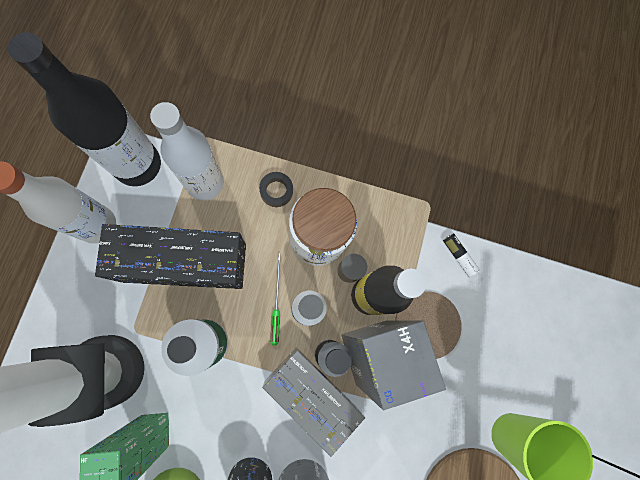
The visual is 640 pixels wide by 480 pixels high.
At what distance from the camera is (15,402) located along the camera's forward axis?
0.382 m

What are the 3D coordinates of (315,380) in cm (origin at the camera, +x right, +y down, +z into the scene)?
(-0.6, 18.6, 59.0)

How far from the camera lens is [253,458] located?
62.4 centimetres

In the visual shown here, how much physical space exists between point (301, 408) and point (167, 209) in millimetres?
357

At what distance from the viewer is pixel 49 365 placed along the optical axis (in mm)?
458

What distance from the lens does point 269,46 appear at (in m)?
1.482

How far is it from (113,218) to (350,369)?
0.421m

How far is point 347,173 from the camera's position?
56.02 inches

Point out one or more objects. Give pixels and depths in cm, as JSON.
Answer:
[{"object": "cup", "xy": [545, 449], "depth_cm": 49.2}, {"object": "coaster", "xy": [436, 320], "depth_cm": 68.3}]

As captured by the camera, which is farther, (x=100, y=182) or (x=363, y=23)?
(x=363, y=23)

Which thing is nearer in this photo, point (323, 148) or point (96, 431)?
point (96, 431)

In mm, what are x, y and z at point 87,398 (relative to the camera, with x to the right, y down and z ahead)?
(-260, 177, 498)

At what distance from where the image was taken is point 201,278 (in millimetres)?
576

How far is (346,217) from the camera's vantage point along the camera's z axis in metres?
0.567

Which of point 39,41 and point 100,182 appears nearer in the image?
point 39,41

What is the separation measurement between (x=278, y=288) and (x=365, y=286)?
0.162 metres

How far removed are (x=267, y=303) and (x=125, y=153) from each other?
0.941 ft

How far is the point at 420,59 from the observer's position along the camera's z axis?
4.968 feet
